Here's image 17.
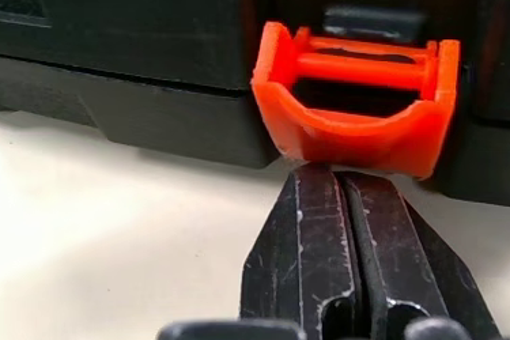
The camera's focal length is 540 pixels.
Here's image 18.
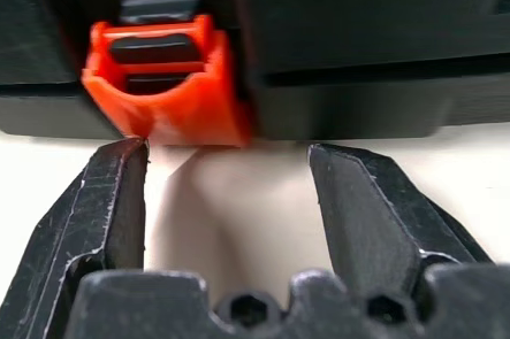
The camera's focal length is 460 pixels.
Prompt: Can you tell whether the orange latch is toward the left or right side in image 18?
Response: Left

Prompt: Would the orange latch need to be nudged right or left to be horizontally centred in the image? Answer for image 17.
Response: Left

